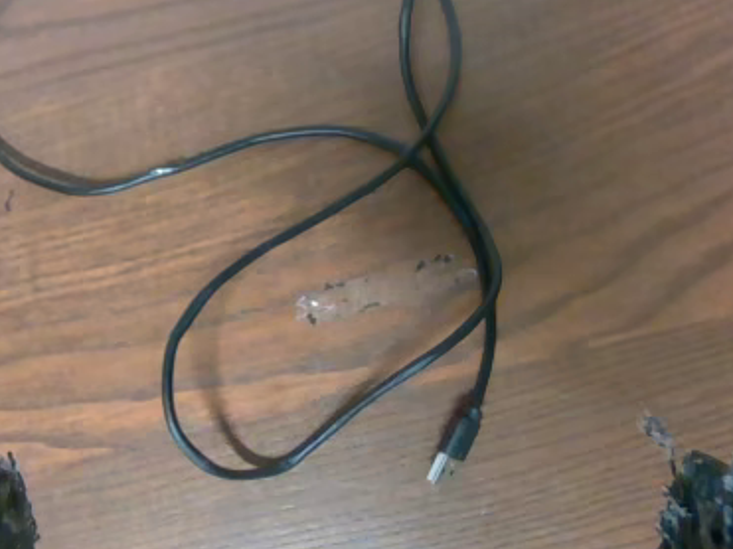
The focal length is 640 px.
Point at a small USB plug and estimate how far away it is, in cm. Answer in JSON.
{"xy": [461, 435], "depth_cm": 26.4}
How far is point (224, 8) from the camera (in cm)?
33.5
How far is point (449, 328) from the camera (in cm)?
28.1
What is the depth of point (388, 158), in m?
0.30
